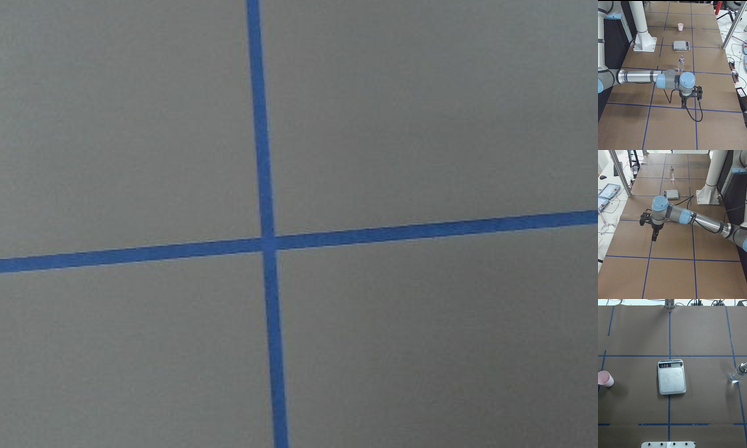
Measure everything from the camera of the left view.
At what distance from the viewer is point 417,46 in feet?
1.464

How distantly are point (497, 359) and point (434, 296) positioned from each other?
0.059m

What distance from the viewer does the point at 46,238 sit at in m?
0.432

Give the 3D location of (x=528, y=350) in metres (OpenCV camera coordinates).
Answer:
(0.156, 0.086, 0.431)

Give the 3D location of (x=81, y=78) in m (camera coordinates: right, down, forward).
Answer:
(-0.159, -0.107, 0.441)

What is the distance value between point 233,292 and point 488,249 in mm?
181

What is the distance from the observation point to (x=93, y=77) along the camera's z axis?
441mm

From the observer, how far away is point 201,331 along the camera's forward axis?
42.8 centimetres

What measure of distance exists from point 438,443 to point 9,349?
0.987ft

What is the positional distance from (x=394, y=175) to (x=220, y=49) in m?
0.156

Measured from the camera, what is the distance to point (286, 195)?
0.437 metres

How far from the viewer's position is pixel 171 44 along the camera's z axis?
1.456 feet

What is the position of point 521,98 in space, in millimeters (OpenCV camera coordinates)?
(160, -90, 445)

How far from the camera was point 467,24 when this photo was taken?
44.8 cm

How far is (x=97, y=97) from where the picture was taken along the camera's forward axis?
44.0 cm

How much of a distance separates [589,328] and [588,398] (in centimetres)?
4.7

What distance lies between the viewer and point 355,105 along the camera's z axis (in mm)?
443

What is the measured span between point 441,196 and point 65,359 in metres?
0.286
